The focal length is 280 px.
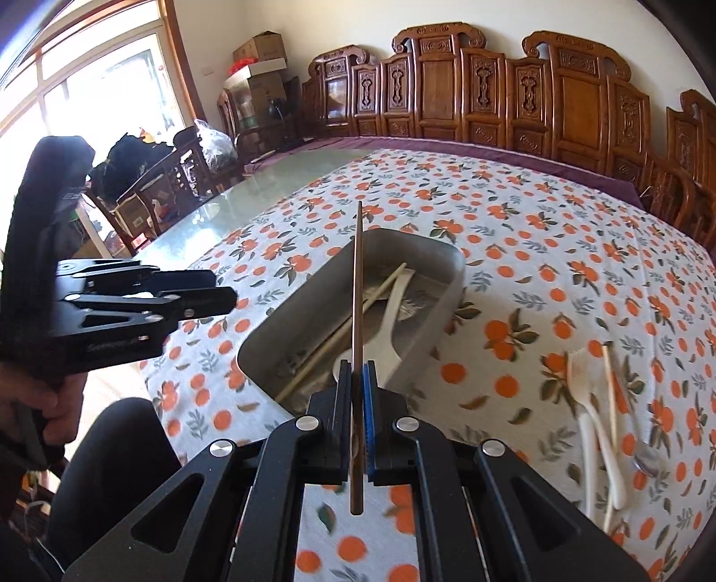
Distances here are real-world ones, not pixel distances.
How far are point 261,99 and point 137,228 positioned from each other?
3.943 ft

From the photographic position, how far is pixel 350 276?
11.96 inches

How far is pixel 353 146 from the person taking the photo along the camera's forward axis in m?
1.274

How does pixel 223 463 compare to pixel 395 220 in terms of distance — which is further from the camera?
pixel 395 220

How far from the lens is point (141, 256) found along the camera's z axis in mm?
598

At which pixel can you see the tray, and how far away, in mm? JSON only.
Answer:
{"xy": [268, 340], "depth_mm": 237}

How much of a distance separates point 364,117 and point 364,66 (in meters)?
0.353

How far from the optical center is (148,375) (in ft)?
0.914

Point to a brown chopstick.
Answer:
[356, 286]

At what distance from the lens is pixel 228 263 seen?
0.426 metres

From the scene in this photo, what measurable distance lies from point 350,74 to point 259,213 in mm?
1420

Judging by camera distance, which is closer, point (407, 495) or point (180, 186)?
point (407, 495)

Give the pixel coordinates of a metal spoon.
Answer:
(648, 461)

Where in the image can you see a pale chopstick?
(613, 415)

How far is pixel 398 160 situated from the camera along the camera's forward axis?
63.8 cm

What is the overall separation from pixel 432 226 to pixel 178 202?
1193 millimetres

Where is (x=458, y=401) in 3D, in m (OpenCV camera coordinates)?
(0.082, 0.080, 0.201)

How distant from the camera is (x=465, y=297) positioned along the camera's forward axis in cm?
27.7

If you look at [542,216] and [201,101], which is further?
[201,101]

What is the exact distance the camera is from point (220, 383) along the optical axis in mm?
256

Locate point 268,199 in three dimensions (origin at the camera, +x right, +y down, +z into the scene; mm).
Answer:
(-211, -245, 605)
